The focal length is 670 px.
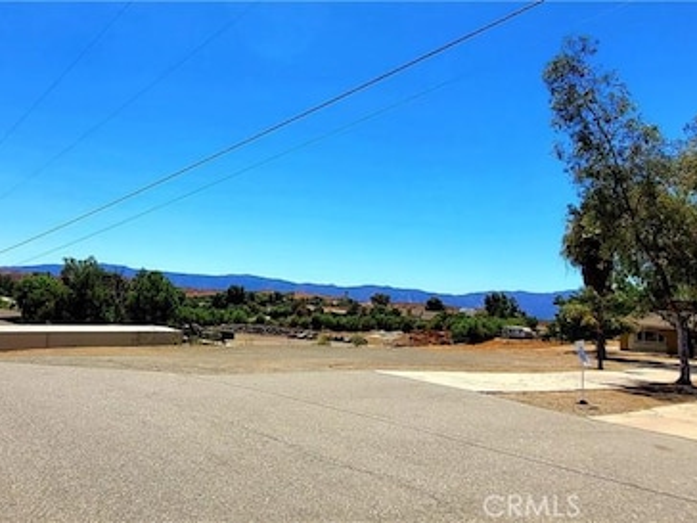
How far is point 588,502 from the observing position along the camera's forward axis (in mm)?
7742

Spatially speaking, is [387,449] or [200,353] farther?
[200,353]

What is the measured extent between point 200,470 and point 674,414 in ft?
42.8

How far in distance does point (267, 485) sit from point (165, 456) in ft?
5.39

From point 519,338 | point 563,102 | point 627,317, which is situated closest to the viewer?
point 563,102

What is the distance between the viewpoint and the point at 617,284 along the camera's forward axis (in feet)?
90.4

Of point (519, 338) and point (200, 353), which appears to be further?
point (519, 338)

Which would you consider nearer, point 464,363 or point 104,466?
point 104,466

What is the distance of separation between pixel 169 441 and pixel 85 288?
203 ft

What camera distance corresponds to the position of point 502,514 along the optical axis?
699cm

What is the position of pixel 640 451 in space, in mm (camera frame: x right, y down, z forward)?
(4722, 3091, 11369)

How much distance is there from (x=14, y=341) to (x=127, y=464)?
82.9ft

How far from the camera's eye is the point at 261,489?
7120 mm

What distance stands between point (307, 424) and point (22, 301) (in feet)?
227

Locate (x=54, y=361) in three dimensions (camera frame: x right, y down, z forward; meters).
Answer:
(-9.68, 3.28, 21.28)

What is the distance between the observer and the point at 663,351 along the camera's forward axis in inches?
1757

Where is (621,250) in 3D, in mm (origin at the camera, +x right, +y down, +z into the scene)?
(9503, -401, 24439)

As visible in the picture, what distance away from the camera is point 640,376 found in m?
27.1

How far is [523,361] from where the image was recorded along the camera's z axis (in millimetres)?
32046

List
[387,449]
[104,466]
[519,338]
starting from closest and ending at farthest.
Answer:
[104,466]
[387,449]
[519,338]

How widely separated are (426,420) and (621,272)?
16.0 m

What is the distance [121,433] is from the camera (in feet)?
30.6

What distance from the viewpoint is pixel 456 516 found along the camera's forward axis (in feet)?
22.0
